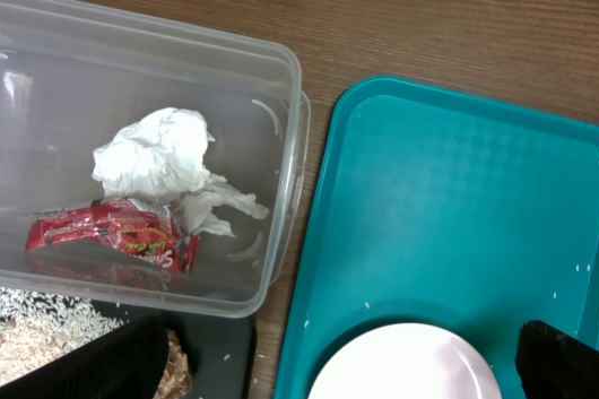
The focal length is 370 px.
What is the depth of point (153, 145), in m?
0.295
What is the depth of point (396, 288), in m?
0.354
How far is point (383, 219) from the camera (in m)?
0.352
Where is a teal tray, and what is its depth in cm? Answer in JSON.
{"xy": [476, 192], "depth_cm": 35.7}
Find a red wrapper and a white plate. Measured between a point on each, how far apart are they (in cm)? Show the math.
Red wrapper: pixel (130, 225), depth ~ 28.6 cm
White plate: pixel (406, 365), depth ~ 35.3 cm
Offset across the image ~ 26.7 cm
Depth offset = 35.3 - 28.6 = 6.7 cm
Distance = sqrt(offset across the image**2 + depth offset**2) = sqrt(26.7**2 + 6.7**2) = 27.5 cm
